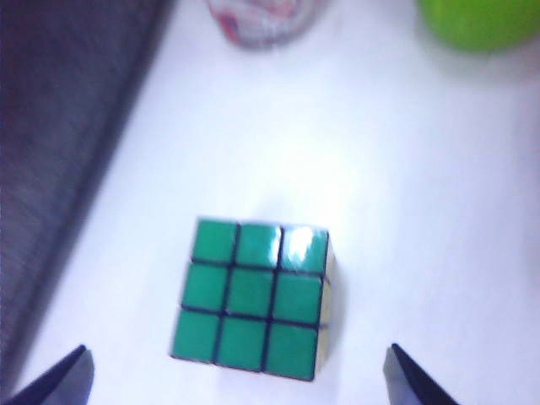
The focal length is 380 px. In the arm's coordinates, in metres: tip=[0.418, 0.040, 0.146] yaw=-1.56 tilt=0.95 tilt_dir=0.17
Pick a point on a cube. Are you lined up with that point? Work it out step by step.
Cube: at (256, 305)
Going straight down, the gripper lands at: (280, 352)
Gap right in the picture ≈ -0.010 m
Gap up in the picture ≈ 0.017 m
Picture right, in the arm's axes = (cos(yaw), sin(yaw)) = (cos(-1.56), sin(-1.56)) = (0.011, -1.000)
Picture up, in the arm's axes = (-sin(yaw), cos(yaw)) = (1.000, 0.011)
Move = gap right × picture right + gap up × picture up = -0.010 × (0.011, -1.000) + 0.017 × (1.000, 0.011) = (0.017, 0.010) m
New position = tip + move = (0.418, 0.040) + (0.017, 0.010) = (0.435, 0.050) m
Length of the move = √(0.017² + 0.010²) = 0.01972 m
Lined up (within 0.02 m)? 0.01972 < 0.02, so yes
